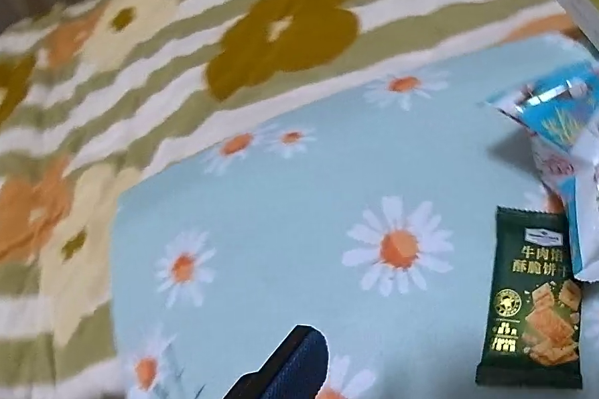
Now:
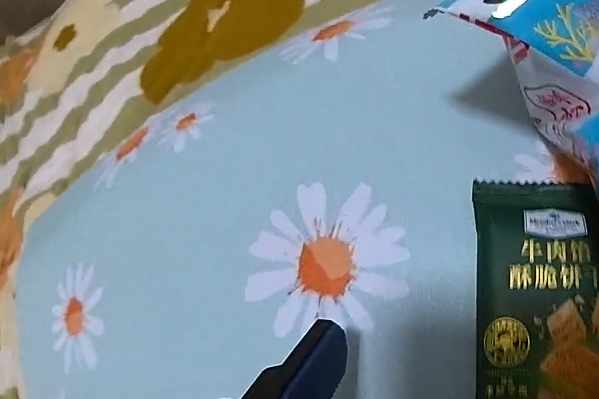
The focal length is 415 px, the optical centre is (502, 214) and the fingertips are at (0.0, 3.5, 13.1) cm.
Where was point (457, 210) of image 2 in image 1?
[485, 223]
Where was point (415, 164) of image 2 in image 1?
[460, 191]
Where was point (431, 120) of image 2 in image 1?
[471, 163]
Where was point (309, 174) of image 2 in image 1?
[389, 189]
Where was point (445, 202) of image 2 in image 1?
[478, 218]
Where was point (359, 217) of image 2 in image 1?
[423, 221]
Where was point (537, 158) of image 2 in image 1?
[538, 195]
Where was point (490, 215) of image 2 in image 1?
[505, 229]
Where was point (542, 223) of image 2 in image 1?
[536, 236]
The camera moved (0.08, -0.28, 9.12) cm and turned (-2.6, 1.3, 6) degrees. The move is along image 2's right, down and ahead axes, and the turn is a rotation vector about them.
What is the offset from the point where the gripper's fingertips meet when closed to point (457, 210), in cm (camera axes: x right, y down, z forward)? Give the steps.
Match in image 1: (485, 223)
Lens distortion: small
Corrected for the turn = (485, 223) rotated by (2.6, -1.3, -6) degrees = (476, 206)
Disparity in x = 476 - 457 = 19 px
Pixels from centre = 476 - 502 = -26 px
Depth = (focal length * move right - pixels from centre * move ahead) / disparity = (415 * 0.08 - (-26) * 9.12) / 19 = (33.2 - (-237.12)) / 19 = 270.32 / 19 = 14.2 cm
Right of the camera = (x - centre x) * depth / focal length = (457 - 502) * 14.2 / 415 = -1.5 cm
Down from the camera = (y - centre y) * depth / focal length = (210 - 214) * 14.2 / 415 = -0.1 cm
Offset = (right, down, depth) - fingertips = (-1.5, -0.1, 14.2) - (0.0, 3.5, 13.1) = (-1.5, -3.6, 1.1) cm
Between the fingers? no
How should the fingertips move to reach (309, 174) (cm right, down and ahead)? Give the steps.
Match in image 1: (389, 189)
Lens distortion: too large to triangulate
Estimated depth ≈ 14.5 cm
Right of the camera ≈ -7.3 cm
Down from the camera ≈ -1.5 cm
Offset = (right, down, depth) - fingertips = (-7.3, -1.5, 14.5) - (0.0, 3.5, 13.1) = (-7.3, -5.0, 1.4) cm
Between the fingers? no
